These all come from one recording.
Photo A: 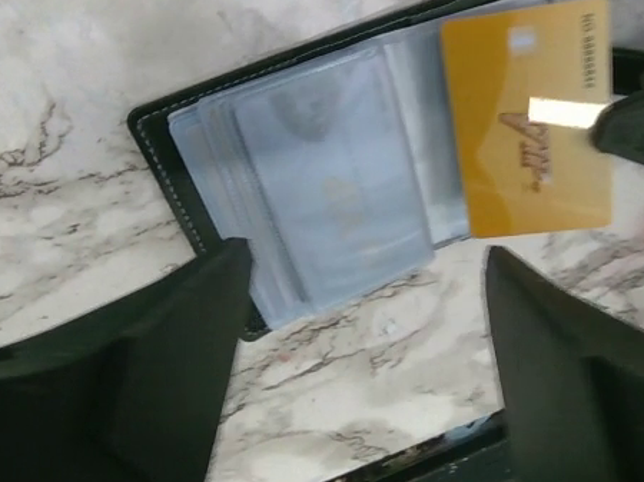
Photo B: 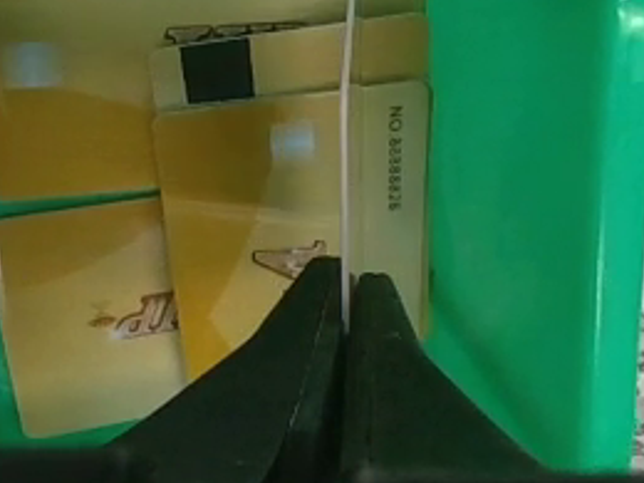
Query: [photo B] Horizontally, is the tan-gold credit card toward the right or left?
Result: Left
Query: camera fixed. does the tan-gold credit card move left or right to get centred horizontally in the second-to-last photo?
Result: Left
